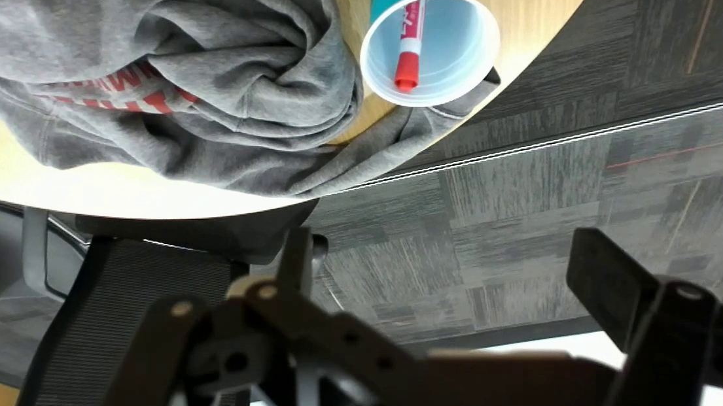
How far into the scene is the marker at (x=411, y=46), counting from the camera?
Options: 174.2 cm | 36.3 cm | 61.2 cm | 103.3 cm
36.3 cm
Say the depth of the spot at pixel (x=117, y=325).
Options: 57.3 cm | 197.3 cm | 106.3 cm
106.3 cm
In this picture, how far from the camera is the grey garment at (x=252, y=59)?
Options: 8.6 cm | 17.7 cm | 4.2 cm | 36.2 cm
36.2 cm
